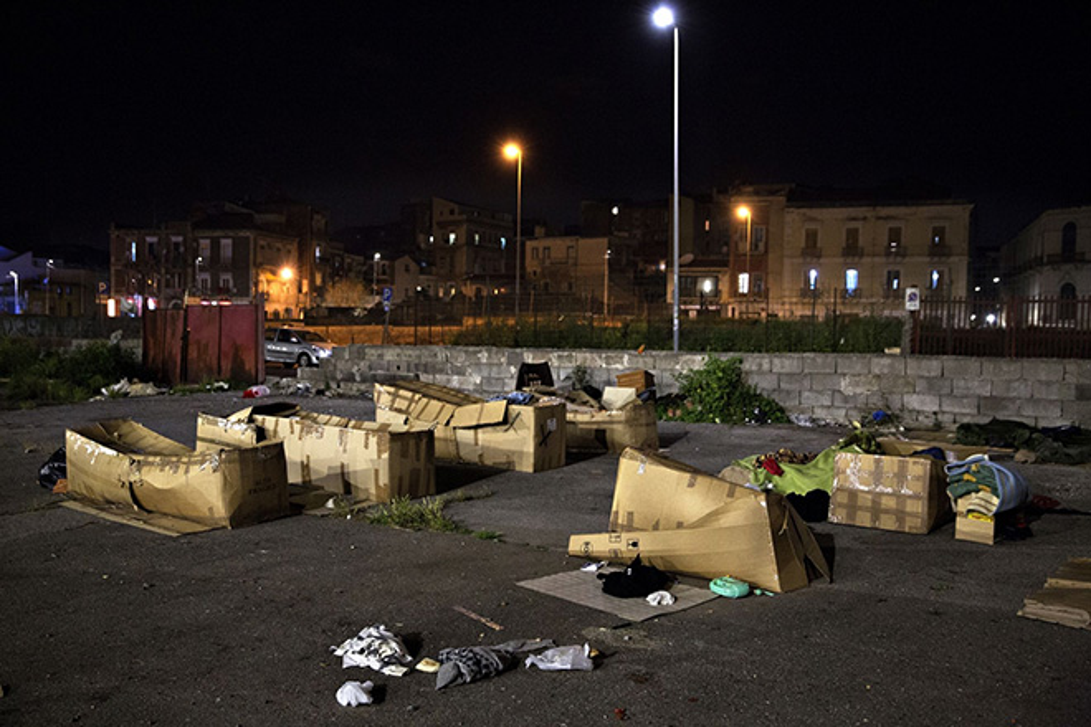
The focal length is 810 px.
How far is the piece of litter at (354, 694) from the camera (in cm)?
383.0
